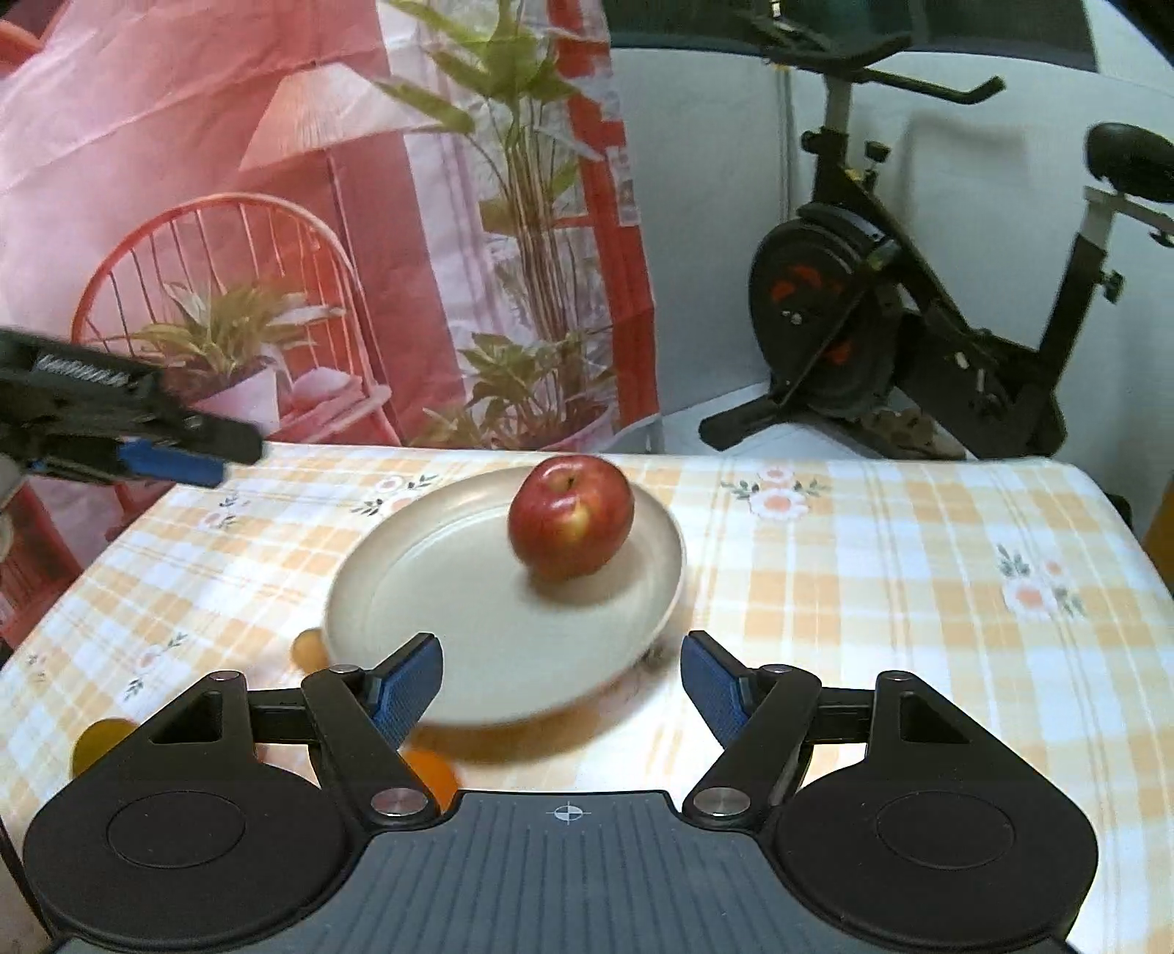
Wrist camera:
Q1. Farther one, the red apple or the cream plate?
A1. cream plate

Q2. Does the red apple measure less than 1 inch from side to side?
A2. no

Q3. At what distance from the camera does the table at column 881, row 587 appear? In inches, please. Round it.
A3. 10

